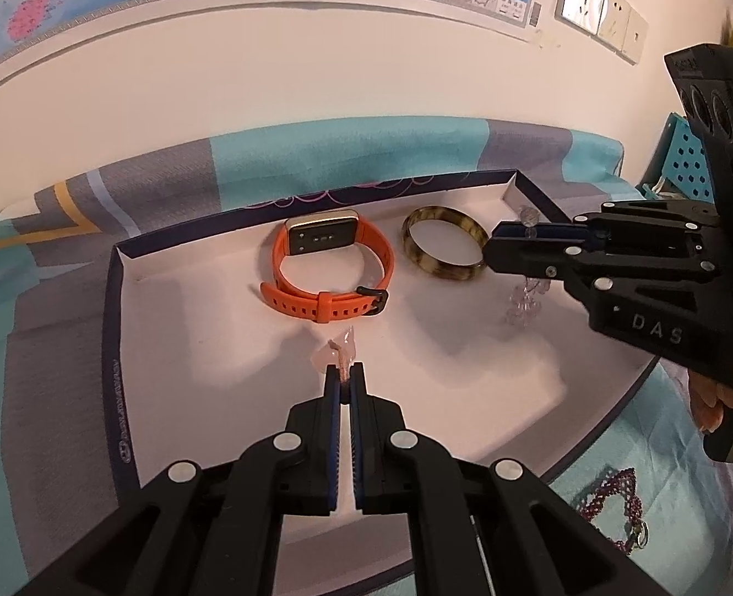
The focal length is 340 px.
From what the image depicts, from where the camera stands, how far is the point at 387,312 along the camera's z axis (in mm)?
179

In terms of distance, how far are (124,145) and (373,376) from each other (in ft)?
0.728

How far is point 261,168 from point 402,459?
21.0 centimetres

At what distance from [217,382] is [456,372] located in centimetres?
11.6

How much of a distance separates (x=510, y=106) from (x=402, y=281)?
25.8 centimetres

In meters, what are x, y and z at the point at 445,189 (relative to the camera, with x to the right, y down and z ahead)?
(0.058, -0.077, 0.229)

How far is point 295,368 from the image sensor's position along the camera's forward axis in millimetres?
152

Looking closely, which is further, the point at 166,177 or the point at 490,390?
the point at 166,177

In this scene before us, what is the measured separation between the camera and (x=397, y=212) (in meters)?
0.221

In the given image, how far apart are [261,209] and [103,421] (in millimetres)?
142

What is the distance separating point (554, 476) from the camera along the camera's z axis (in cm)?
10.8

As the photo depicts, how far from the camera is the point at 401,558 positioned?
10.7 centimetres

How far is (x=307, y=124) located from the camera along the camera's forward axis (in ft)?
0.735

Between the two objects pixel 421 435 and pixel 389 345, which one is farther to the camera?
pixel 389 345

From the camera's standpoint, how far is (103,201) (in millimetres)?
173

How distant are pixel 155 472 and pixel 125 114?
21.5 centimetres

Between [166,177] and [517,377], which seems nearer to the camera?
[517,377]

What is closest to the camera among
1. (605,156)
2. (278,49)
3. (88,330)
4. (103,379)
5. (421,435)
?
(421,435)

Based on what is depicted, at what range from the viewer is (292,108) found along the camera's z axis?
216 millimetres

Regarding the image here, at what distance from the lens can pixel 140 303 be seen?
156 millimetres

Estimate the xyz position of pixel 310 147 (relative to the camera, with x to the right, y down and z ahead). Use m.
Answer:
(-0.040, -0.110, 0.227)

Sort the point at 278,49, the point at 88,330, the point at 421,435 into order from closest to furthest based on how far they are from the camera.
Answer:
the point at 421,435
the point at 88,330
the point at 278,49

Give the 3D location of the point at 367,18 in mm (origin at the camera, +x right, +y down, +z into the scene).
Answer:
(5, -201, 183)
